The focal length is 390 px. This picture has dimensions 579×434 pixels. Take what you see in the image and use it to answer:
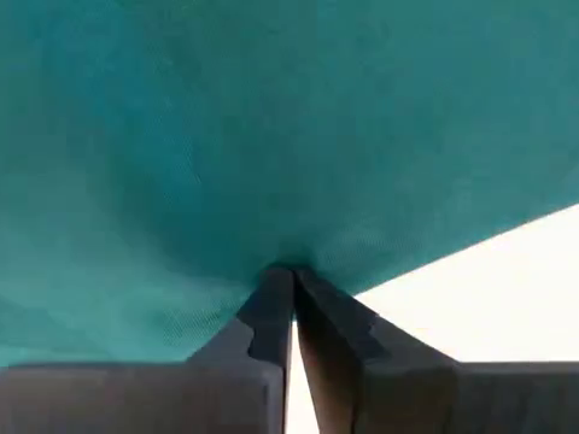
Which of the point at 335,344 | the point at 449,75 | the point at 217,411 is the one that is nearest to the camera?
the point at 217,411

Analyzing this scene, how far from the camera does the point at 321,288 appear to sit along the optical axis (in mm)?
90

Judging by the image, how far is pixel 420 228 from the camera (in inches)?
4.38

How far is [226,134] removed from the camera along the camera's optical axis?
95 mm

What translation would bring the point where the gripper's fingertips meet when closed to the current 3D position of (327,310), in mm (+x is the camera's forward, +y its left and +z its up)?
(-31, -5, 1)

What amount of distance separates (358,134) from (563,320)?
0.094 m

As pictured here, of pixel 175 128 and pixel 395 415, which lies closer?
pixel 395 415

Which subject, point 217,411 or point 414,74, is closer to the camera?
point 217,411

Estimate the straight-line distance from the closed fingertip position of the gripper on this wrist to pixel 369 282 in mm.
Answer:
23

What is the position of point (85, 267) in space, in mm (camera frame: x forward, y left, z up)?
(105, 57, -14)

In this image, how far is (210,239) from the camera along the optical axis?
10.5cm

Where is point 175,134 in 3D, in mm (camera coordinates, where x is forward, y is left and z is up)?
(93, 28, 20)

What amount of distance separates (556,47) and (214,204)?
3.38 inches

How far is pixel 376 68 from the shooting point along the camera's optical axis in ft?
0.297

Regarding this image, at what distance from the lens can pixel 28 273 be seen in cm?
10.4

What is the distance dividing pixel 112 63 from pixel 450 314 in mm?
117

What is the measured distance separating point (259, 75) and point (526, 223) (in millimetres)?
83

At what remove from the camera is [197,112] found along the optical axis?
0.092 metres

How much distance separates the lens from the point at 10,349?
0.380ft

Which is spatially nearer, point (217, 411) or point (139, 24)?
point (217, 411)

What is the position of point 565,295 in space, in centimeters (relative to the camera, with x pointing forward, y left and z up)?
(12.5, -8.4, -2.4)

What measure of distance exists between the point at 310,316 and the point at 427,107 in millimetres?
56

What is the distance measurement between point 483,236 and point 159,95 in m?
0.094

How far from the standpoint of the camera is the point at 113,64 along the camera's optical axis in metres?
0.084

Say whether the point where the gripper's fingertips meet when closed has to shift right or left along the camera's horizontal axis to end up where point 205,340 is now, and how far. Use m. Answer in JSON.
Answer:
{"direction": "left", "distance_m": 0.028}

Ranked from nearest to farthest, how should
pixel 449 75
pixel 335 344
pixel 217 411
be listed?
pixel 217 411 < pixel 335 344 < pixel 449 75
